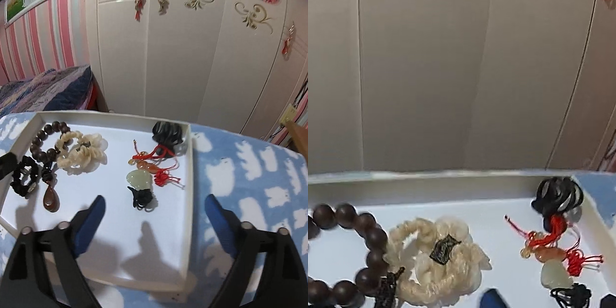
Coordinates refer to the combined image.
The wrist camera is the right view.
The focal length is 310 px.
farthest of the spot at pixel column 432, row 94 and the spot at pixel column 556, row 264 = spot at pixel column 432, row 94
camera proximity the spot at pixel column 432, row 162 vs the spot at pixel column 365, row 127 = spot at pixel column 365, row 127
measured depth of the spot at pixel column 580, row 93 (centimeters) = 119.1
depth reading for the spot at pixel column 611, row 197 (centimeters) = 37.5
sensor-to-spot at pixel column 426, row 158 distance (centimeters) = 118.4
